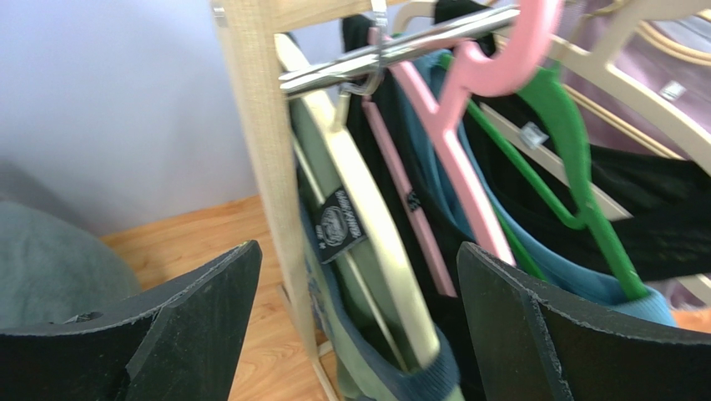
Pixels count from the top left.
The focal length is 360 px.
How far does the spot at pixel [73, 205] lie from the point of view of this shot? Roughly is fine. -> approximately 0.60 metres
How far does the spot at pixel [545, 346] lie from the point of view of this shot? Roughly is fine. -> approximately 0.08 metres
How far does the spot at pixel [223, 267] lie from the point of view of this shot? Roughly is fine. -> approximately 0.11 metres
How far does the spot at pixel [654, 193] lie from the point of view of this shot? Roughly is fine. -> approximately 0.26 metres
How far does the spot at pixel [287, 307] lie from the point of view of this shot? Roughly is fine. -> approximately 0.64 metres
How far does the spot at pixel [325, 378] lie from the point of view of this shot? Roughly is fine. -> approximately 0.58 metres
